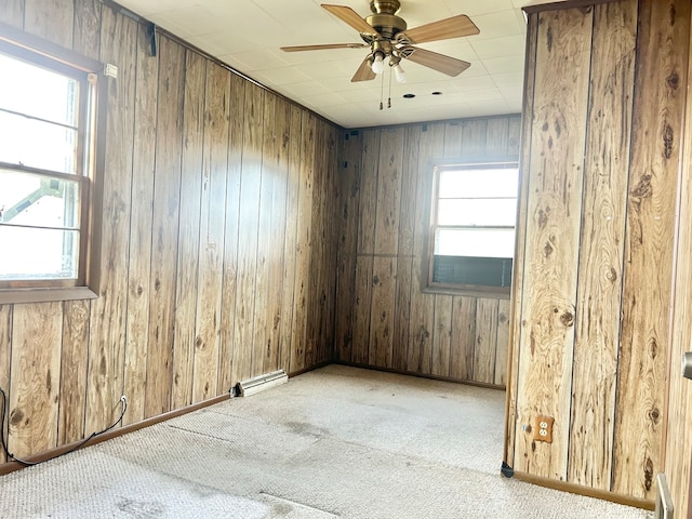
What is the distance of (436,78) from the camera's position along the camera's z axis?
3.98m

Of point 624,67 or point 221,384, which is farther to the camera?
point 221,384

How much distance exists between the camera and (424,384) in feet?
16.2

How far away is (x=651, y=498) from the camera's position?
2.54 m

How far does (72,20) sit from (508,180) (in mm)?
3867

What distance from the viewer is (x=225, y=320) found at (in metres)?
4.09

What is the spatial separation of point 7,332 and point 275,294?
243cm

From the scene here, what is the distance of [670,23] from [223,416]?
367 cm

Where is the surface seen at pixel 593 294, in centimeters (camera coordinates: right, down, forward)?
(133, 19, 268)

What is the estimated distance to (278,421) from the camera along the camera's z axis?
3.62 metres

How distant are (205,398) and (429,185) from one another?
10.0 feet

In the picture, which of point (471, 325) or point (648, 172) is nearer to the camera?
point (648, 172)

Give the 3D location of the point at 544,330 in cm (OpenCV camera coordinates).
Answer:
(111, 40, 278)

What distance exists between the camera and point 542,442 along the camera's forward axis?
2.76 m

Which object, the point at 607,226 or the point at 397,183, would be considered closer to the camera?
the point at 607,226

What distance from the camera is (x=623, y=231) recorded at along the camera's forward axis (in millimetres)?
2623

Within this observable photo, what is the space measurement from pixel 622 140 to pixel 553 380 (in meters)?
1.34

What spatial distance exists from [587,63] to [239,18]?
81.5 inches

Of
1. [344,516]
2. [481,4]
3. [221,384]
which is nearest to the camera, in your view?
[344,516]

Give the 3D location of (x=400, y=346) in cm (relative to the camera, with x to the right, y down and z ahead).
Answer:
(59, 94, 537)

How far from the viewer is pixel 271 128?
4531 millimetres

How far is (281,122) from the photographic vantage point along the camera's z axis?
4.66m

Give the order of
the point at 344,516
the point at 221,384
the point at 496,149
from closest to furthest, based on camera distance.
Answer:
the point at 344,516
the point at 221,384
the point at 496,149
